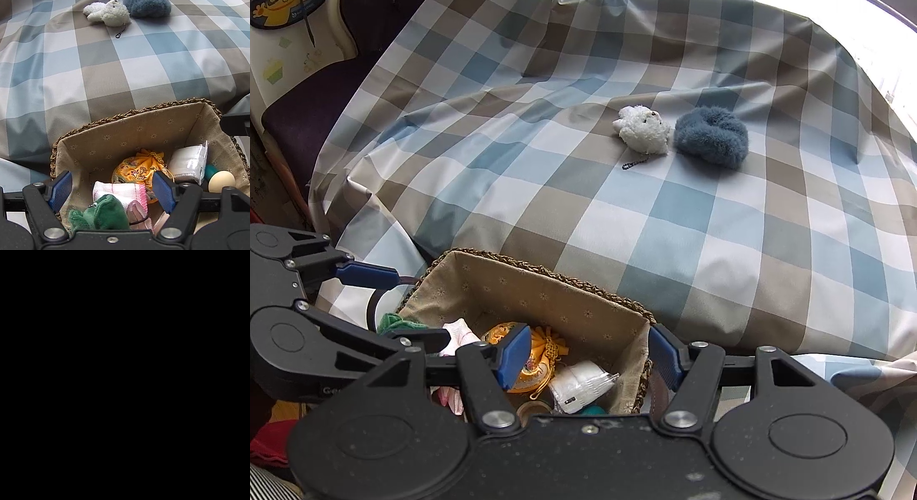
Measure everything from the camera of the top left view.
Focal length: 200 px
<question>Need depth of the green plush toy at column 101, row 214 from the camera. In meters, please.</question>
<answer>0.152 m.</answer>
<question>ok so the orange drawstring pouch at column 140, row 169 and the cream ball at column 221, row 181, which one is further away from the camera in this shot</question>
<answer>The orange drawstring pouch.</answer>
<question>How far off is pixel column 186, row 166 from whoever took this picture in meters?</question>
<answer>0.259 m.</answer>
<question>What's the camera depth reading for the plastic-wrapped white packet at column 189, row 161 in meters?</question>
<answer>0.260 m.</answer>
